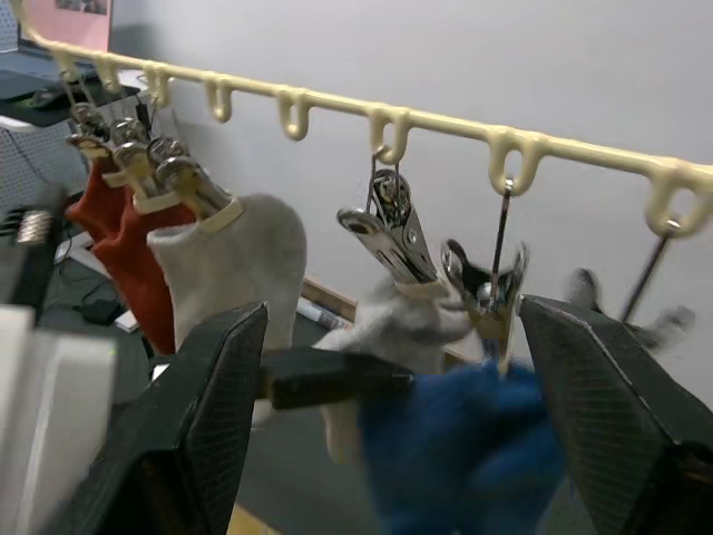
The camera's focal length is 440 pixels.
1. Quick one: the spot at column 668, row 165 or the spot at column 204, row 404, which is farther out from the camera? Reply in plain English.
The spot at column 668, row 165 is more distant.
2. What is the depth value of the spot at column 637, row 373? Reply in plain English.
I'd say 6.8 cm.
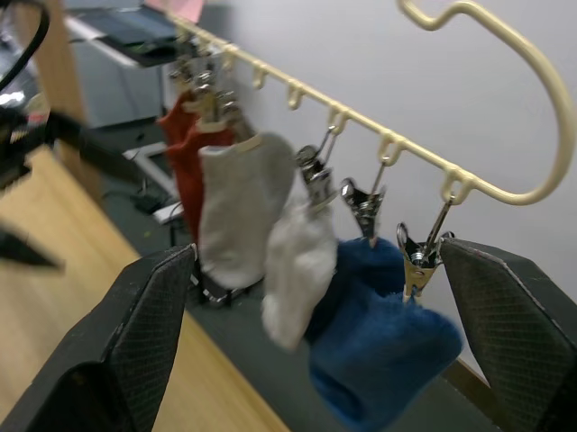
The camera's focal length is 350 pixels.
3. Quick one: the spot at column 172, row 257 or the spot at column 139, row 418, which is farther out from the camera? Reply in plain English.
The spot at column 172, row 257 is more distant.
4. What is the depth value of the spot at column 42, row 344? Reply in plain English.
I'd say 31.3 cm.
